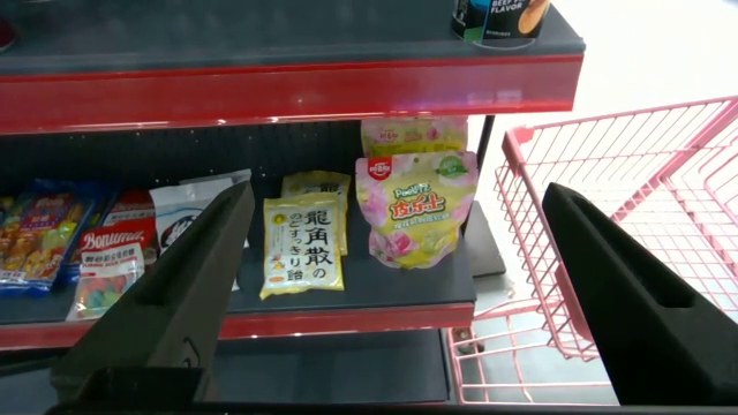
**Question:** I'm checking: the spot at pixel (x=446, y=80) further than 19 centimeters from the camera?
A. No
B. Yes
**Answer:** B.

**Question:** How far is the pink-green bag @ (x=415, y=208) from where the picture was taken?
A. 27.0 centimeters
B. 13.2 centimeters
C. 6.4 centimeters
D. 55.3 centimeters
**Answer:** D.

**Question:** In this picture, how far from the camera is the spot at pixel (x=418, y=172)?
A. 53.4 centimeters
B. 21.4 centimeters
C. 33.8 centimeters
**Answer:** A.

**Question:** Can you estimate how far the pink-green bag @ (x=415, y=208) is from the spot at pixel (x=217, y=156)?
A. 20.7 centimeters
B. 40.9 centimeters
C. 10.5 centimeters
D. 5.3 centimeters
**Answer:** B.

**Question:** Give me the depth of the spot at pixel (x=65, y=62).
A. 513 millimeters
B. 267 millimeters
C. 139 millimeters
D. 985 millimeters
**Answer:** B.

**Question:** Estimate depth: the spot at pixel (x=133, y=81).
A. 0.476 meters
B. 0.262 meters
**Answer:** B.

